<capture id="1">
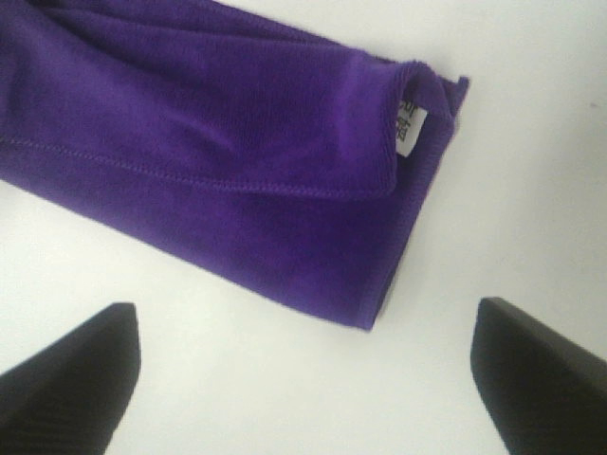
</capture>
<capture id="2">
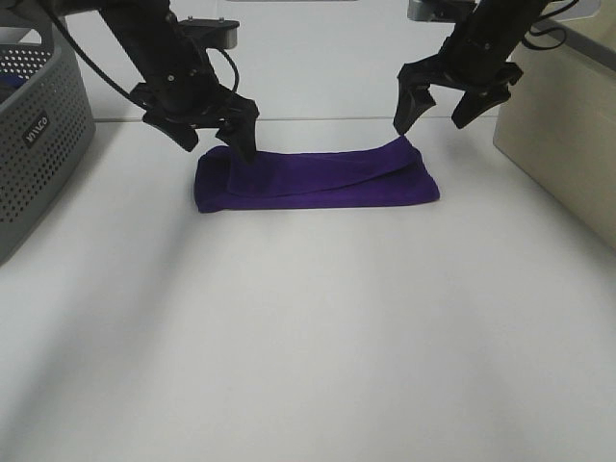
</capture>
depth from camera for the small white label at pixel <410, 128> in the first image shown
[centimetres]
21.7
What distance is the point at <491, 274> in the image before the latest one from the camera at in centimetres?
22.1
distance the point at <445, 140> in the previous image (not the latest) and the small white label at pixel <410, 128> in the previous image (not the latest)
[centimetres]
1.7
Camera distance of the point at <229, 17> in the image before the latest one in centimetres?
22.4
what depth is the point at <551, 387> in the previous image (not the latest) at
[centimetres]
8.8
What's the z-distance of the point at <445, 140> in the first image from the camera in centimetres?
21.6
